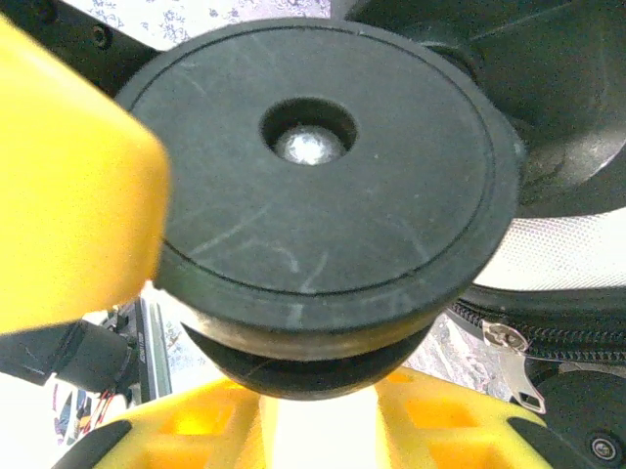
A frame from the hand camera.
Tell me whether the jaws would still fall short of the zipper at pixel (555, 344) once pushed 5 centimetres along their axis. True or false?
false
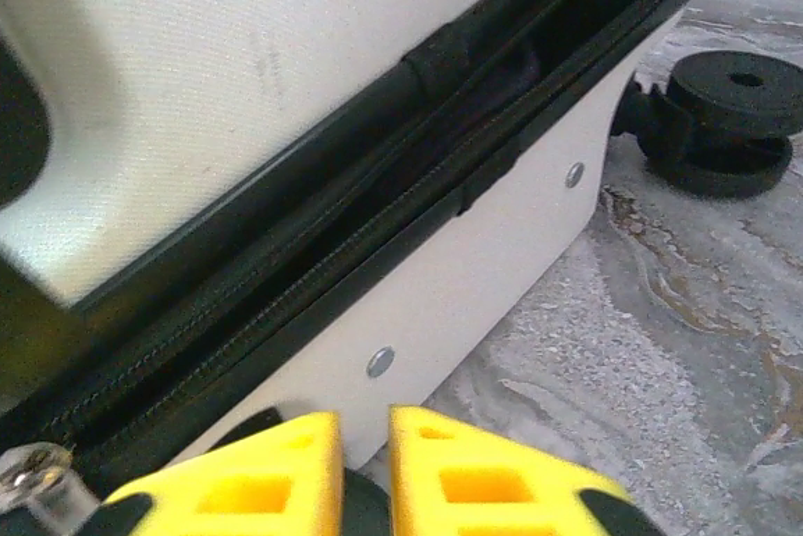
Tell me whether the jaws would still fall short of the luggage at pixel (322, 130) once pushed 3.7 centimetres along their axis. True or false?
true
